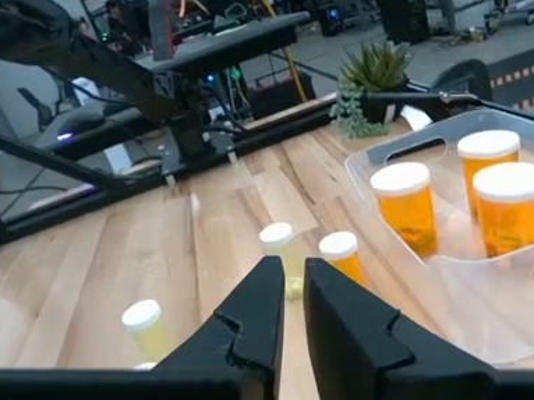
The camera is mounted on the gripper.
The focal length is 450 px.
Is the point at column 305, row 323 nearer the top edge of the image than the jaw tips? No.
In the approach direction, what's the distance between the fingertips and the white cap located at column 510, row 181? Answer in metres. ~0.191 metres.
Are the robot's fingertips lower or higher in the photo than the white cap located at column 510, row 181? Lower.
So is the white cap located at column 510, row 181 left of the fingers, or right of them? Right.
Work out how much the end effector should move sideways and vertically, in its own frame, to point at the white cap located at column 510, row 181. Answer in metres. 0.162 metres to the right and 0.042 metres down.
